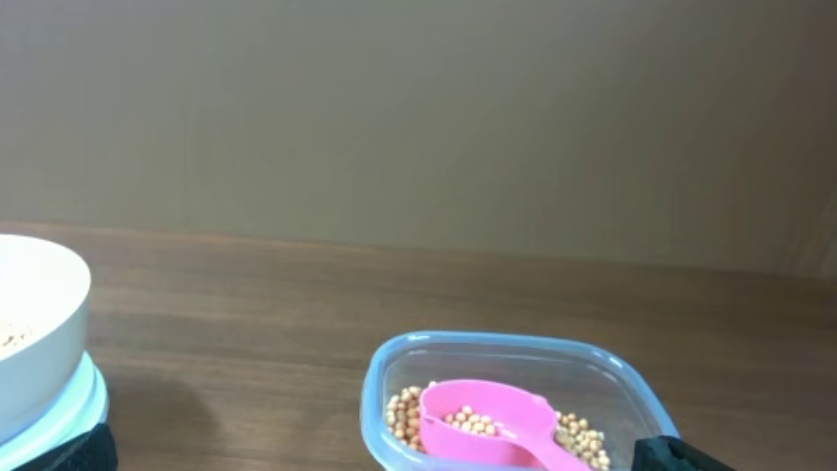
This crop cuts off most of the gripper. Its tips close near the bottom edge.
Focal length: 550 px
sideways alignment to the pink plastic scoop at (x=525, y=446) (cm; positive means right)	6.6
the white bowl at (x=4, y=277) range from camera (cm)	35.5
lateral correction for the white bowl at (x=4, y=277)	left
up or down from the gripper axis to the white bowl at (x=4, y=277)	down
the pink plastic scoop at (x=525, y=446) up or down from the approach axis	down
